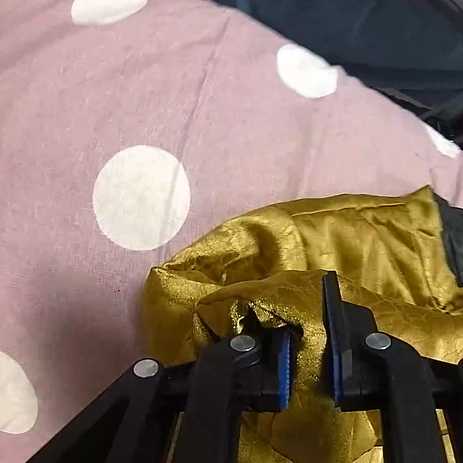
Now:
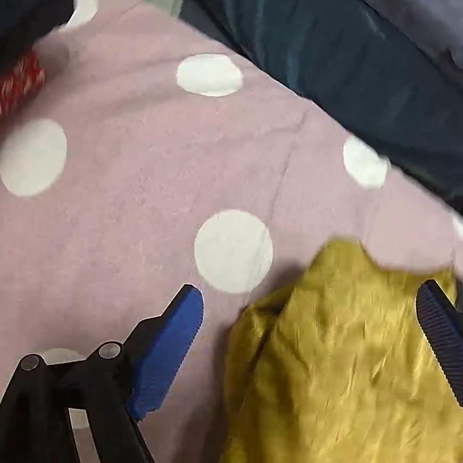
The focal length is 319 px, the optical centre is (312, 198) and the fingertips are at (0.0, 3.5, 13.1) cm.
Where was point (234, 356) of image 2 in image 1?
[155, 328]
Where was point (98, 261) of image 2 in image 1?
out of view
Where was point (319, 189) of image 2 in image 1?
[248, 106]
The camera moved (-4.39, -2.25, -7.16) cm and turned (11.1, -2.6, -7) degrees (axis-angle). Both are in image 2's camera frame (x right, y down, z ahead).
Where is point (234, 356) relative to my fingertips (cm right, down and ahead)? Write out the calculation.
Same point in image 1: (155, 328)
Lens distortion: too large to triangulate
Estimated depth ≈ 21.3 cm
Right of the camera ≈ -5.8 cm
Down from the camera ≈ 11.8 cm
Offset = (right, down, depth) - fingertips = (-5.8, 11.8, 21.3) - (0.0, 3.5, 13.1) = (-5.8, 8.3, 8.2) cm
If I closed now, would that point be between the fingertips? no
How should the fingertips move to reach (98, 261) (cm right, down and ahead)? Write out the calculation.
Same point in image 1: out of view, so can't triangulate
Estimated depth ≈ 21.6 cm
Right of the camera ≈ -17.6 cm
Down from the camera ≈ 5.2 cm
Offset = (right, down, depth) - fingertips = (-17.6, 5.2, 21.6) - (0.0, 3.5, 13.1) = (-17.6, 1.7, 8.5) cm
If I closed now, would that point be between the fingertips? no
